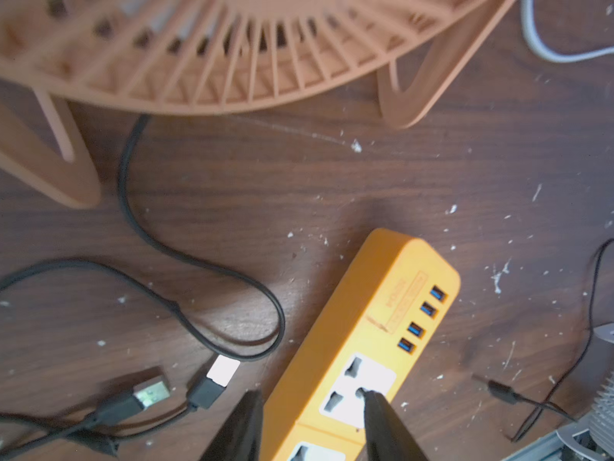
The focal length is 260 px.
Prompt: the depth at the point at (159,387)? In millimetres, please.
Response: 120 millimetres

Prompt: Find the distance between the strip at (360,303) and the camera. In millimetres, please.
Response: 131 millimetres

Prompt: Let me check the distance from the point at (220,445) to the point at (382,274). In millimetres, please.
Response: 95 millimetres

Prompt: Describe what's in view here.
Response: A power strip with sockets and USB ports sits on a scuffed wooden surface, with the dark gripper fingers in front of it at the bottom. Part of a fan with a slatted guard and two feet is at the top. Loose cables lie on the left and right, some with USB plugs showing.

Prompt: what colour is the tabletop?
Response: It's dark brown with some pale scuffs and specks.

Prompt: Find the distance between the point at (382,274) and the camera. In millimetres, please.
Response: 130 millimetres

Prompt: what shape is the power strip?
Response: Long rectangular block, rounded corners

